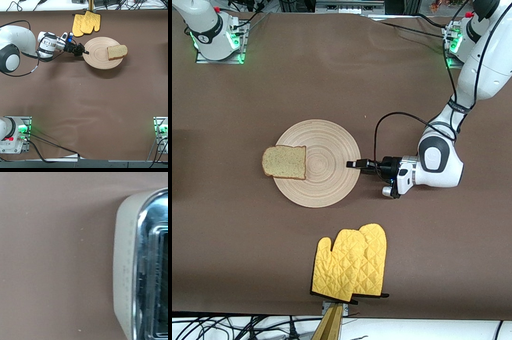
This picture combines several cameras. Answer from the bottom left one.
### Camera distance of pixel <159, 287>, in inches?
about 16 in

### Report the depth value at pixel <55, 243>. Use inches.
about 22 in

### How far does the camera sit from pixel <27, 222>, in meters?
about 0.55 m

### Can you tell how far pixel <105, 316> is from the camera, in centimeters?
about 59 cm

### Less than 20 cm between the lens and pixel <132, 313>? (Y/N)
N

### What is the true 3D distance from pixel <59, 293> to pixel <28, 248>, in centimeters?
about 10 cm

